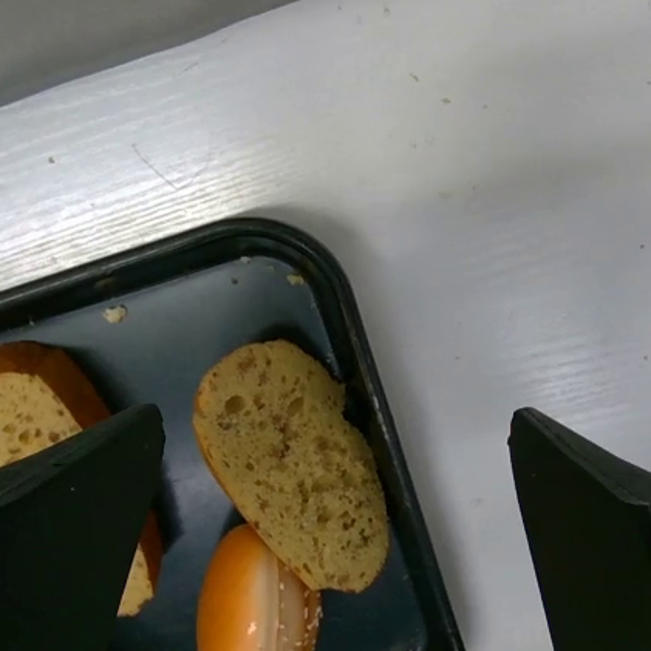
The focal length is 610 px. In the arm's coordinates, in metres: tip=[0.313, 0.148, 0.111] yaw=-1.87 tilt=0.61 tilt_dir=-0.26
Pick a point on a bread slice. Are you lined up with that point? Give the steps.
Bread slice: pixel (293, 464)
Where the gripper would land if lowered vertically: (347, 343)
Gap right in the picture ≈ -0.020 m
Gap up in the picture ≈ -0.044 m
Picture right, in the arm's axes = (cos(yaw), sin(yaw)) = (cos(-1.87), sin(-1.87)) = (-0.295, -0.956)
Picture up, in the arm's axes = (-sin(yaw), cos(yaw)) = (0.956, -0.295)
Move = gap right * picture right + gap up * picture up = -0.020 * (-0.295, -0.956) + (-0.044) * (0.956, -0.295) = (-0.036, 0.032) m
Target = tip + move = (0.313, 0.148) + (-0.036, 0.032) = (0.277, 0.180) m
Distance to move = sqrt((-0.036)^2 + 0.032^2) = 0.048 m
Lined up (within 0.02 m)? 0.048 >= 0.02, so no
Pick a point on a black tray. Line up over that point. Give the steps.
Black tray: pixel (204, 293)
Where the gripper would land if lowered vertically: (347, 343)
Gap right in the picture ≈ -0.057 m
Gap up in the picture ≈ 0.015 m
Picture right, in the arm's axes = (cos(yaw), sin(yaw)) = (cos(-1.87), sin(-1.87)) = (-0.295, -0.956)
Picture up, in the arm's axes = (-sin(yaw), cos(yaw)) = (0.956, -0.295)
Move = gap right * picture right + gap up * picture up = -0.057 * (-0.295, -0.956) + 0.015 * (0.956, -0.295) = (0.031, 0.050) m
Target = tip + move = (0.313, 0.148) + (0.031, 0.050) = (0.344, 0.198) m
Distance to move = sqrt(0.031^2 + 0.050^2) = 0.059 m
Already lined up (within 0.02 m)? 0.059 >= 0.02, so no
